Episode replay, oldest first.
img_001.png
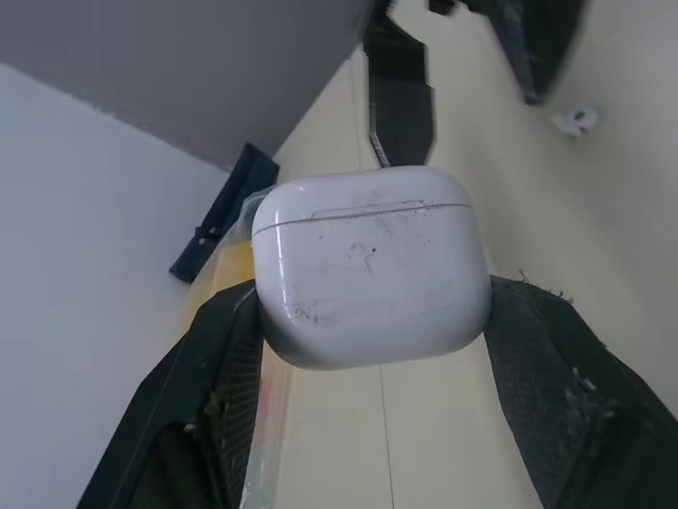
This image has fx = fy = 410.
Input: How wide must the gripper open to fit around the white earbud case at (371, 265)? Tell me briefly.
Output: 0.051 meters wide.
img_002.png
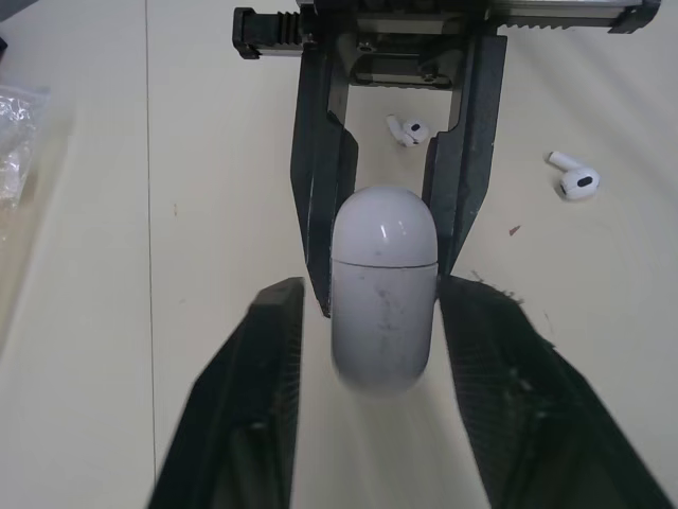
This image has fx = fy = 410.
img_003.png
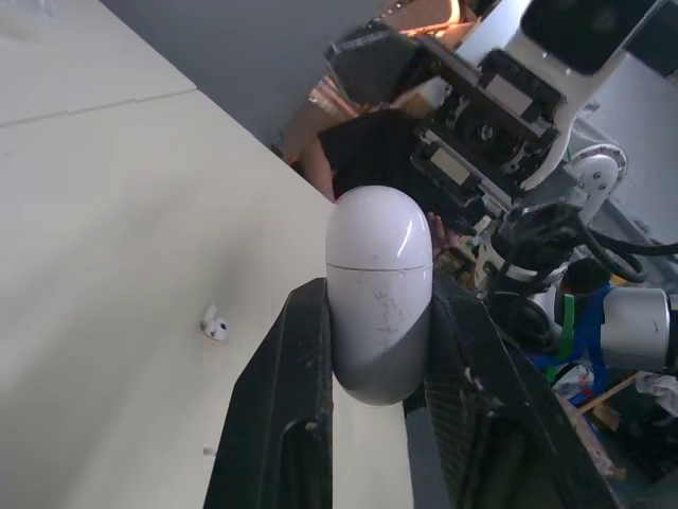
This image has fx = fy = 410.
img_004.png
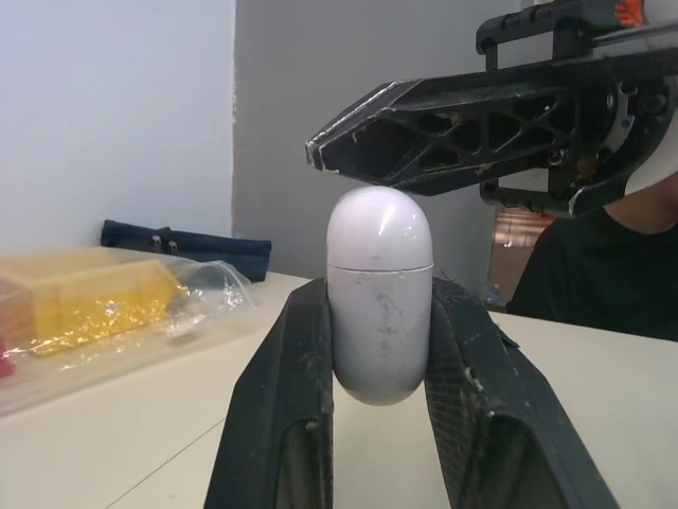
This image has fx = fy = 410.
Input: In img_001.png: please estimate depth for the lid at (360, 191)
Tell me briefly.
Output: It's 0.094 meters away.
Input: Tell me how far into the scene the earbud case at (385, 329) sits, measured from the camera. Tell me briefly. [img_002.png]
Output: Looks like 0.084 meters.
